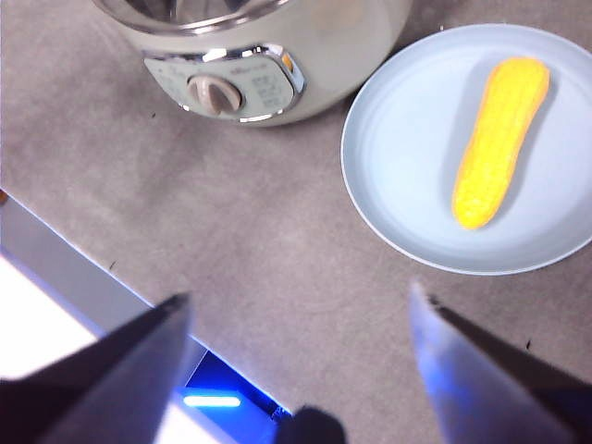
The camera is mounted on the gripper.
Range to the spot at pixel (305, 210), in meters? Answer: 0.353 meters.
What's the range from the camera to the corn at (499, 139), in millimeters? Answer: 286 millimeters.
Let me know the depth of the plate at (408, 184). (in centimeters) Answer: 33.1 centimeters.
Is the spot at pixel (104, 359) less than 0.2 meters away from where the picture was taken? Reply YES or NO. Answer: YES.
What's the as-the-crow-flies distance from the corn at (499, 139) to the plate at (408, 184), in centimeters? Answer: 7.3 centimeters.
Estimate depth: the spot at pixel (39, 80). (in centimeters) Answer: 49.5 centimeters.
